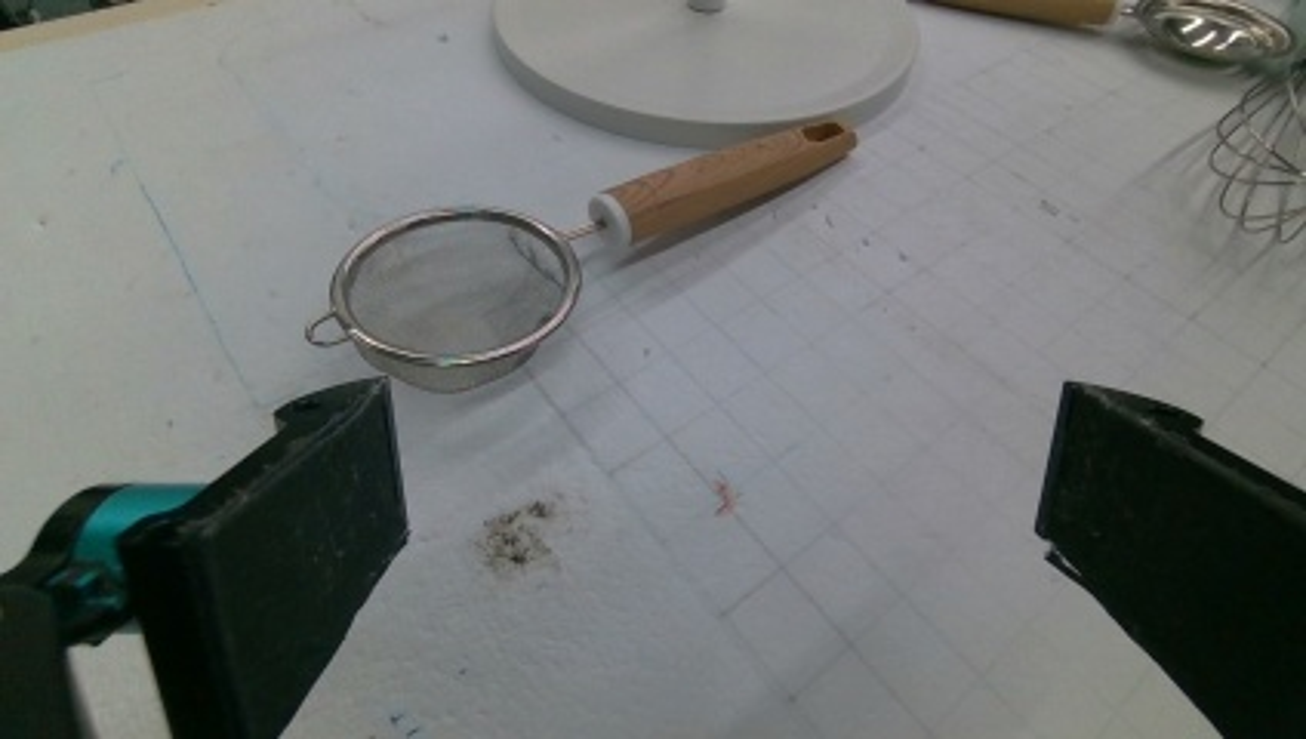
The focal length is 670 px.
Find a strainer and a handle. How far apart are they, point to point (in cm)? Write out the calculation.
Strainer: at (454, 284), depth ≈ 22.2 cm
Handle: at (691, 192), depth ≈ 22.6 cm
Gap across the image ≈ 8.5 cm
Depth gap = 22.6 − 22.2 = 0.4 cm
Straight-line distance = √(gap across the image² + depth gap²) = √(8.5² + 0.4²) = 8.5 cm
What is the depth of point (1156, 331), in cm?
22.6
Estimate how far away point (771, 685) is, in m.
0.153
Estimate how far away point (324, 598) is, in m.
0.073
